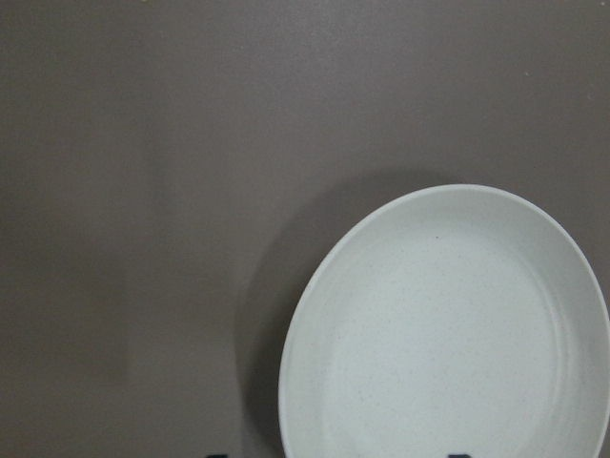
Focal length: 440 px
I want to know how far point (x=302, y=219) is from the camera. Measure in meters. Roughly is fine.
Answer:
roughly 0.23 m
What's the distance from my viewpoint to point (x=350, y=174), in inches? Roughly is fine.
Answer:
roughly 9 in
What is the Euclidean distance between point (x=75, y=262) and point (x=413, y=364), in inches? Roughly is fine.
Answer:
roughly 7 in
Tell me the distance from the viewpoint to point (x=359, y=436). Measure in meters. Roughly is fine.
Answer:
roughly 0.23 m
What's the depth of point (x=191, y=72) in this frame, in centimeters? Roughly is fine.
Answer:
roughly 22 cm
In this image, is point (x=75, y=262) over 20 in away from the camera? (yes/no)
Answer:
no
